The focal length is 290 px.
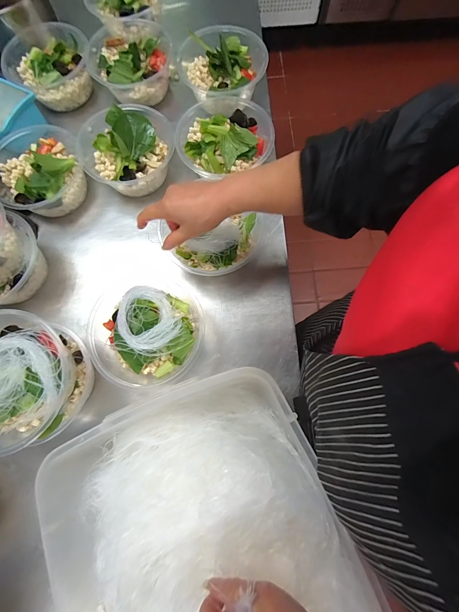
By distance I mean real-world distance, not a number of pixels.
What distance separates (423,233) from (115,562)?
1.338 feet

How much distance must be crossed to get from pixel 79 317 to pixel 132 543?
0.334 meters

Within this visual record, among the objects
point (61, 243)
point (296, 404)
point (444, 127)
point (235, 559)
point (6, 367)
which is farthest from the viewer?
point (61, 243)

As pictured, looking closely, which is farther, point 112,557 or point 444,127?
point 112,557

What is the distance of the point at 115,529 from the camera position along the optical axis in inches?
11.81

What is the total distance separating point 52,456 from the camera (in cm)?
31.0

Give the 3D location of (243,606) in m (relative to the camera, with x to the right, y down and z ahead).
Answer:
(0.011, 0.238, 0.227)

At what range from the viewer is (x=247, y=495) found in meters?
0.296

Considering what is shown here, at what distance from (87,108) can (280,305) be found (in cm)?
58.7

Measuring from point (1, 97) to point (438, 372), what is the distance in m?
0.785

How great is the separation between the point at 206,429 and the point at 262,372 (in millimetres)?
104

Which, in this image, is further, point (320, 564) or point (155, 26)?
point (155, 26)

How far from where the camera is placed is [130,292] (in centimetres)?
41.6

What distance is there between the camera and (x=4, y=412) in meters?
0.348

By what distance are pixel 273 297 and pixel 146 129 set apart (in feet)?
1.225

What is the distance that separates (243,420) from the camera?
14.82 inches

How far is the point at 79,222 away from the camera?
0.550m

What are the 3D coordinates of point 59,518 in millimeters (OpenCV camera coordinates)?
(-186, 231, 312)

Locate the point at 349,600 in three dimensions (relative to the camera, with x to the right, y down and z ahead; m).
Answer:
(0.117, 0.289, 0.281)

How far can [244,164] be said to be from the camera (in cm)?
50.8

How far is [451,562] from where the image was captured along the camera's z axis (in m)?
0.146

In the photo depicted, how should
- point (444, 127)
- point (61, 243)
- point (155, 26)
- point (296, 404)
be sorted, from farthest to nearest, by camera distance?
point (155, 26)
point (61, 243)
point (296, 404)
point (444, 127)

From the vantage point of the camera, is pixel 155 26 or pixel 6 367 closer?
pixel 6 367
